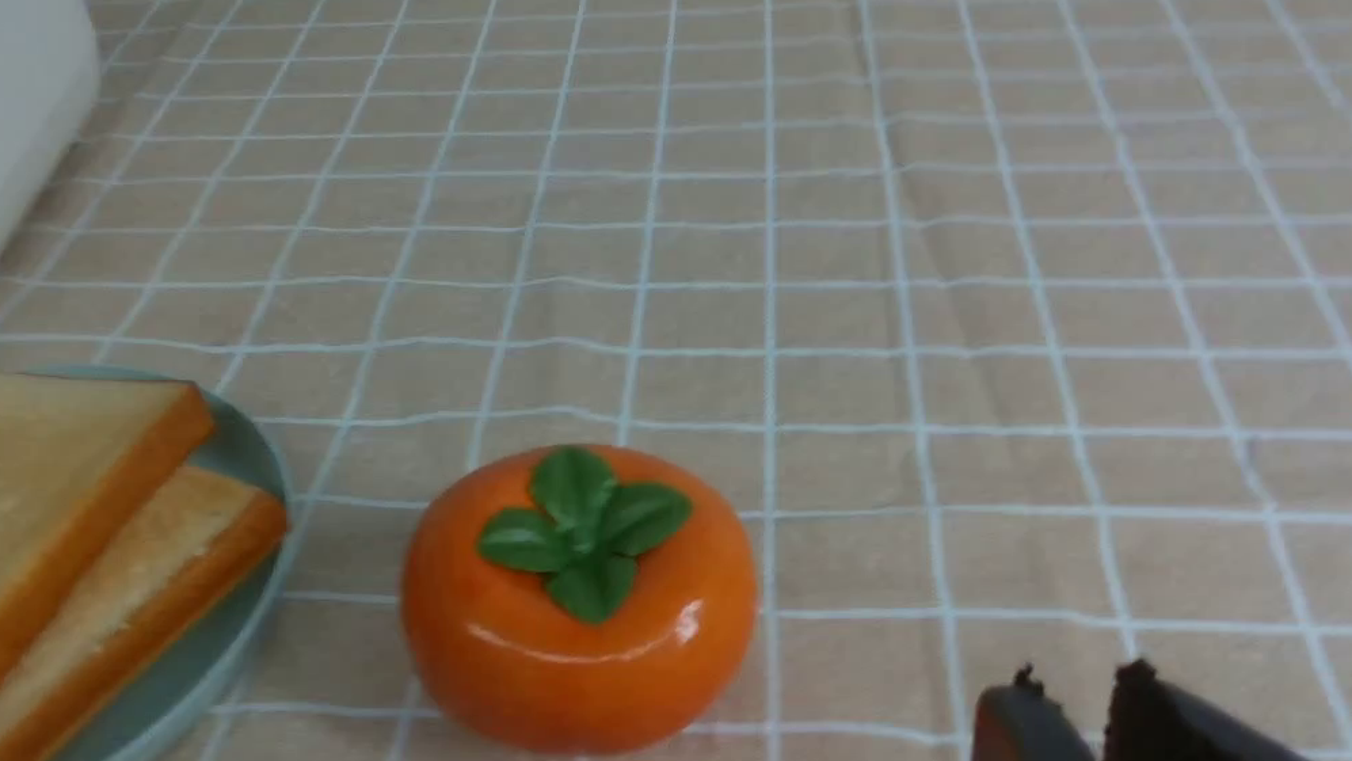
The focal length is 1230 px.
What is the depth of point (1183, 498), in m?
0.366
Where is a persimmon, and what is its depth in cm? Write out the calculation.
Position in the image: (577, 593)
Endpoints: (400, 603), (755, 595)
Apparent span = √((755 − 400)² + (603 − 595)²) = 355 px
Physical span ≈ 8.5 cm
Distance = focal length × physical span / apparent span = 1230 × 8.5 / 355 = 29.5 cm
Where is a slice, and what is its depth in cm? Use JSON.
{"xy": [209, 525], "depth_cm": 33.0}
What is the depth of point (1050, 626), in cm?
33.5
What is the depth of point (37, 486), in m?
0.335
